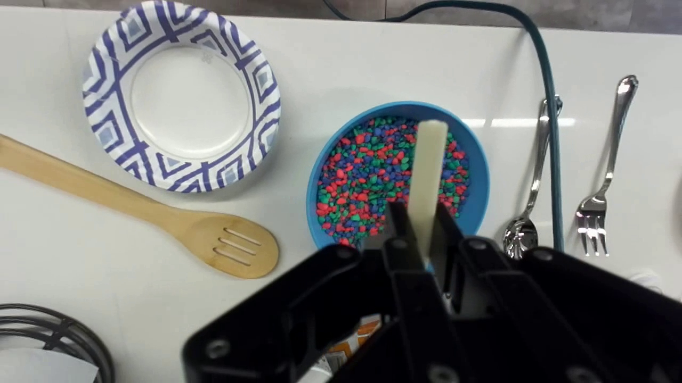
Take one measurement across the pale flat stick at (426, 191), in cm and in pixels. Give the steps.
Real size ≈ 1.1 cm
Opposite edges: (409, 189), (438, 193)
Apparent size = √((438 − 409)² + (193 − 189)²) = 29 px
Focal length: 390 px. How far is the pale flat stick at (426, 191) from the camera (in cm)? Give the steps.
Distance from the camera = focal length × real size / apparent size = 390 × 1.1 / 29 = 14.8 cm
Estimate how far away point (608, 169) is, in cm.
48.0
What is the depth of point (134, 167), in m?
0.322
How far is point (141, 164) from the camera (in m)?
0.327
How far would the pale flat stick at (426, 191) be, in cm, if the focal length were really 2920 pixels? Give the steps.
Distance from the camera = focal length × real size / apparent size = 2920 × 1.1 / 29 = 110.8 cm
